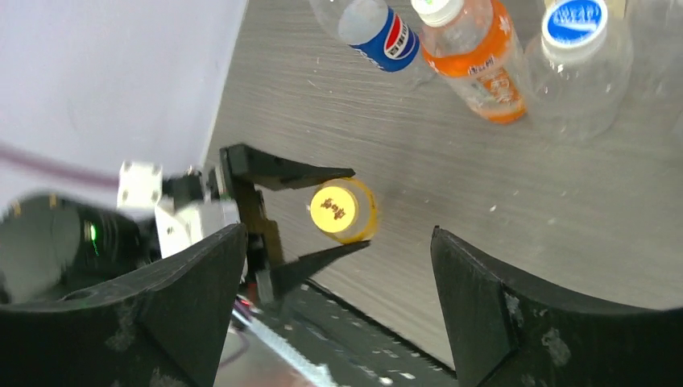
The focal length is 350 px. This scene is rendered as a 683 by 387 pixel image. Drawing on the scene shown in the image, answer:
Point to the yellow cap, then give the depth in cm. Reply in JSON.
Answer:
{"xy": [334, 208], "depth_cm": 22.1}

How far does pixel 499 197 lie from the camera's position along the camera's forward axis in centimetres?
39.3

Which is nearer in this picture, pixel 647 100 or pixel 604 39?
pixel 604 39

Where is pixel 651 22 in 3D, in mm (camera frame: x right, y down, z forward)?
(290, -162, 325)

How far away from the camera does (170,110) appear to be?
73.3cm

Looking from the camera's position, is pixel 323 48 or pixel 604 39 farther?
pixel 323 48

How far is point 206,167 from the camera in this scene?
2.416 ft

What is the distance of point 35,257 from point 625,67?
0.368 meters

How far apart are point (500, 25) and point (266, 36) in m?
0.524

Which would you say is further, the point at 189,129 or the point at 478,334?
the point at 189,129

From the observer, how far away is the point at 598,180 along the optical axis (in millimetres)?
341

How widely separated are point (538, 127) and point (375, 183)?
21.0cm

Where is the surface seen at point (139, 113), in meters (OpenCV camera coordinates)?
(-0.405, -0.162, 0.687)

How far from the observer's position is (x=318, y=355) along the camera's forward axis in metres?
0.515

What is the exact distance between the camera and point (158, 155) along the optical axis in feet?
2.432

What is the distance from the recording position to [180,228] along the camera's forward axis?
0.572 ft

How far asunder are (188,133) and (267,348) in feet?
1.623

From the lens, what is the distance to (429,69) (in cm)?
44.5
